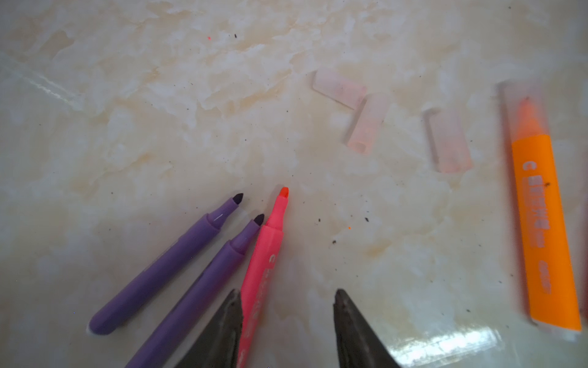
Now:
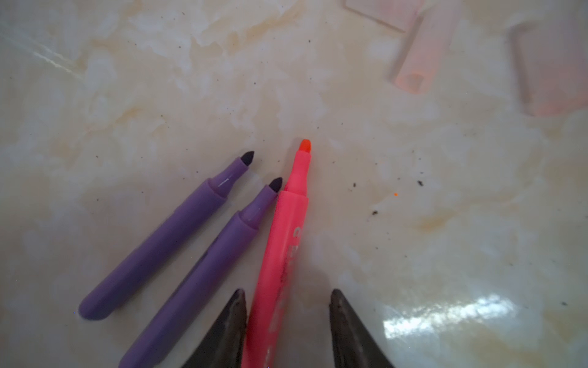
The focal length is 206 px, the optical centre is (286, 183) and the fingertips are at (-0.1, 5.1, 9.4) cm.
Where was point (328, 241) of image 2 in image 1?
[299, 264]
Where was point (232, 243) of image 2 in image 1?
[223, 266]
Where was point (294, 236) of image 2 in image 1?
[270, 262]
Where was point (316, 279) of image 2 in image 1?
[288, 296]
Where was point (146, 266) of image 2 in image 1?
[151, 286]
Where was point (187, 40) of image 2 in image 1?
[194, 104]
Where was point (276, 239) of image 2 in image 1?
[257, 262]
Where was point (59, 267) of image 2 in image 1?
[70, 288]
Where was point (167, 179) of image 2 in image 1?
[172, 213]
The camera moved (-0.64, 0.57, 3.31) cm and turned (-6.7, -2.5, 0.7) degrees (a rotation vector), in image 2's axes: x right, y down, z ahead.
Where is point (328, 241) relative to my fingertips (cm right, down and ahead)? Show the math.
Match in image 1: (299, 264)
Lens distortion: small
With the camera's turn undone = (299, 264) rotated by (6.7, 2.5, -0.7) degrees = (308, 237)
Disparity in x = 308 - 328 = -20 px
Pixels from centre = 308 - 286 = 22 px
Depth = (focal length * move right - pixels from centre * move ahead) / disparity = (206 * (-0.64) - 22 * 3.31) / (-20) = (-131.84 - 72.82) / (-20) = -204.66 / (-20) = 10.2 cm
Right of the camera ≈ 2.1 cm
Down from the camera ≈ 2.7 cm
From the fingertips = (right, down, depth) - fingertips = (2.1, 2.7, 10.2) - (-0.1, 5.1, 9.4) = (2.2, -2.4, 0.8) cm
Would closing now pinch that exact spot? no
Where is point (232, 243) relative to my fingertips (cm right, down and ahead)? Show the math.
Match in image 1: (223, 266)
Lens distortion: small
With the camera's turn undone = (223, 266) rotated by (6.7, 2.5, -0.7) degrees = (236, 239)
Disparity in x = 236 - 232 = 4 px, too small to triangulate
Depth by eye ≈ 9.9 cm
Right of the camera ≈ -2.6 cm
Down from the camera ≈ 2.7 cm
From the fingertips = (right, down, depth) - fingertips = (-2.6, 2.7, 9.9) - (-0.1, 5.1, 9.4) = (-2.5, -2.4, 0.5) cm
Would closing now pinch that exact spot? no
